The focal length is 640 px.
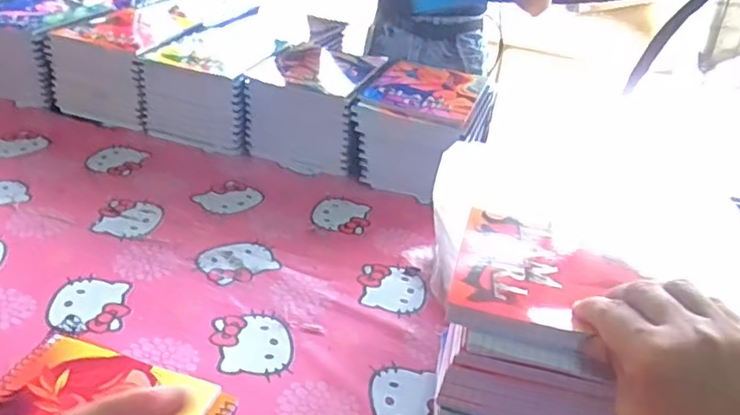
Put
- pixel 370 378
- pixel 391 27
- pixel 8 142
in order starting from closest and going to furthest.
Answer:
1. pixel 370 378
2. pixel 8 142
3. pixel 391 27

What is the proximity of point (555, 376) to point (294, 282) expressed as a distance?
0.365 metres

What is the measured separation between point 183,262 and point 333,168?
11.48 inches

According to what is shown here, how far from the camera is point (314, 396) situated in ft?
1.795

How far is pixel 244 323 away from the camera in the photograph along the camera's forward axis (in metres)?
0.617

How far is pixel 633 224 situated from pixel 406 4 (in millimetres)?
971

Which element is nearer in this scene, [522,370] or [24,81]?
[522,370]

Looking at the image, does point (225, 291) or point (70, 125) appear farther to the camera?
point (70, 125)

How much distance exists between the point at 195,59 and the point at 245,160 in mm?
157

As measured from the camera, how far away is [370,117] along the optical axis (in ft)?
2.754

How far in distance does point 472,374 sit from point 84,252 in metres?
0.478

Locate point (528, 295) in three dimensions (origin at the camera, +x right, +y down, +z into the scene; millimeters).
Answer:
(95, 53, 384)

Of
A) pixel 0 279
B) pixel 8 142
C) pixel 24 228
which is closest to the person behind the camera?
pixel 0 279

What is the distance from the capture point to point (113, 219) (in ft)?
2.449

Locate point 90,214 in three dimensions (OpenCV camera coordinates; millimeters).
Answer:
(-328, 8, 752)

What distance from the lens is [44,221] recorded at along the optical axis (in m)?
0.731

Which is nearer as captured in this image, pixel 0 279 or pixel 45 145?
pixel 0 279

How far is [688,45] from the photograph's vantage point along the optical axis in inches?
67.78

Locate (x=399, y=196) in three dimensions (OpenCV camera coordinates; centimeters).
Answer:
(4.0, -1.6, 87.2)

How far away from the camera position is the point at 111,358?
0.507 m

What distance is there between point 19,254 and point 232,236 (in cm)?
22.1

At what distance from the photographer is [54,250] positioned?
67.9 cm

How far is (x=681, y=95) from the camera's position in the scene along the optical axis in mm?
1781
